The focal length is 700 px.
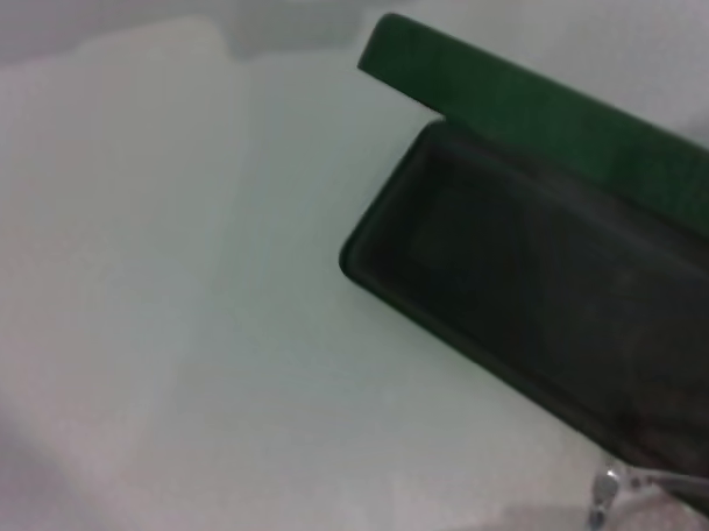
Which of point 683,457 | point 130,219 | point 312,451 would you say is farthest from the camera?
point 130,219

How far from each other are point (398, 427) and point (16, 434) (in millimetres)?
151

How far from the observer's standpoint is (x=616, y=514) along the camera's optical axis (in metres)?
0.21

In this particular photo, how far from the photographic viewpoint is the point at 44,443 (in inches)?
10.66

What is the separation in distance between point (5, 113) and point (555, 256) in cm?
25.1

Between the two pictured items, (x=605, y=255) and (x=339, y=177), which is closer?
(x=605, y=255)

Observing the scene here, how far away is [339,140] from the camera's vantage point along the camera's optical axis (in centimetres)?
26.9

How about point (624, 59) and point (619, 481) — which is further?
point (624, 59)

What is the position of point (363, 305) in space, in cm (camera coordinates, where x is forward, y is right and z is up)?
(24.8, 0.3, -1.4)

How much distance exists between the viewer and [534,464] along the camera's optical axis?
0.713 ft

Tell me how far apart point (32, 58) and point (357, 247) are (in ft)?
0.63

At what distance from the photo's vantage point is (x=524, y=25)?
0.851ft

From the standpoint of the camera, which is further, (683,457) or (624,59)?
(624,59)

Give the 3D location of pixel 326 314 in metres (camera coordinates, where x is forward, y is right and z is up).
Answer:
(0.251, -0.010, -0.018)

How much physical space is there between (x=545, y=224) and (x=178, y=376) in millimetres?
142

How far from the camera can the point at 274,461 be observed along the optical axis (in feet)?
0.79

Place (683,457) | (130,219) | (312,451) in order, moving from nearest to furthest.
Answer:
(683,457) → (312,451) → (130,219)

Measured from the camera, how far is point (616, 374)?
0.21 m

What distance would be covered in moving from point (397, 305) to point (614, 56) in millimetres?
114

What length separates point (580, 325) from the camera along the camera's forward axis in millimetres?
221

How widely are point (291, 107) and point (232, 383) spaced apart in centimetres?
11.0

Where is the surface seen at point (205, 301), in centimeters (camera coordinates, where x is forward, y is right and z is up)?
(26.7, -5.6, -1.3)

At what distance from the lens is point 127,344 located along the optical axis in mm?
272
